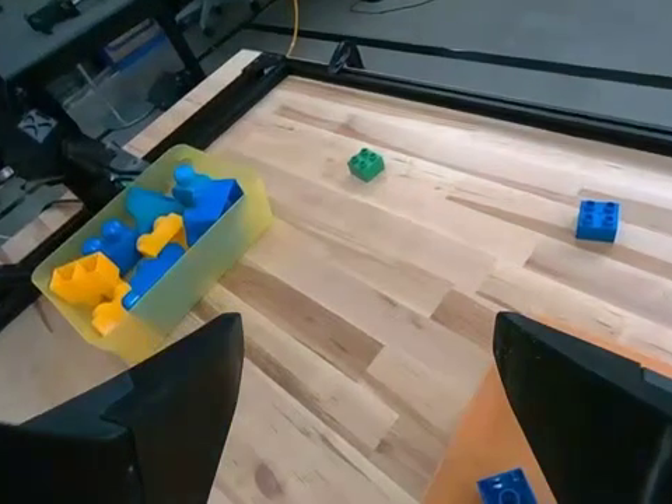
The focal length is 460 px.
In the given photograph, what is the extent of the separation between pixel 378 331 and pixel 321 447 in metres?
0.117

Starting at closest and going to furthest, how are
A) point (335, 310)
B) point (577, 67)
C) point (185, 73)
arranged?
point (335, 310), point (577, 67), point (185, 73)

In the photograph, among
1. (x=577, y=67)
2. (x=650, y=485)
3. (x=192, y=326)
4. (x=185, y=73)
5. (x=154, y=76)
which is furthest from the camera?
(x=154, y=76)

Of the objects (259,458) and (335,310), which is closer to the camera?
(259,458)

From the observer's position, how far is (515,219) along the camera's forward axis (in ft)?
1.530

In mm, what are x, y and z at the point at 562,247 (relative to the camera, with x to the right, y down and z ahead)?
(214, -5, 432)

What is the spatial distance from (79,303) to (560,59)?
7.243 ft

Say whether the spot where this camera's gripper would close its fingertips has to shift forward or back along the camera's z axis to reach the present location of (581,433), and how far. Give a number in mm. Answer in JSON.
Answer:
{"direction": "back", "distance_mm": 34}

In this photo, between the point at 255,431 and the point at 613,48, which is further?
the point at 613,48

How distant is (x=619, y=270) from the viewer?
1.314ft

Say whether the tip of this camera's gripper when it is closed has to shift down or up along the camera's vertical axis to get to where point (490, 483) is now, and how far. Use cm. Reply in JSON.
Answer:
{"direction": "down", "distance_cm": 13.8}

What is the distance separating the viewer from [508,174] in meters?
0.505

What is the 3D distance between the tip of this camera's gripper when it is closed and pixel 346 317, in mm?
350

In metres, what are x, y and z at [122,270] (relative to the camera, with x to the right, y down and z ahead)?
(-0.274, 0.024, 0.577)

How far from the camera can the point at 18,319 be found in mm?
610

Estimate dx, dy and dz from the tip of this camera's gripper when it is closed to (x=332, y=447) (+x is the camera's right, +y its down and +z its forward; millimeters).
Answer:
(-12, 145, 271)

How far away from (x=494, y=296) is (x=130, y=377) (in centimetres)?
39.4

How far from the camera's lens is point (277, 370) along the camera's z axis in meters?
0.442

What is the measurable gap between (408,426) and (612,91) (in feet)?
6.421

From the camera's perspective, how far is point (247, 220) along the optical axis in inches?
21.01

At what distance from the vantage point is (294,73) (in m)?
0.788

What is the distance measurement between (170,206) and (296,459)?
0.371m

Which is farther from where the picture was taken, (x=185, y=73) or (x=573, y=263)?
(x=185, y=73)

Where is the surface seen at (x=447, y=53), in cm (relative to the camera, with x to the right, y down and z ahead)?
(56.9, -101.3, 232.8)

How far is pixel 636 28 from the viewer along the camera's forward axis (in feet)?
6.634

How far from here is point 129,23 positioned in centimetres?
93.7

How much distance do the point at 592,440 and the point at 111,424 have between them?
0.237 feet
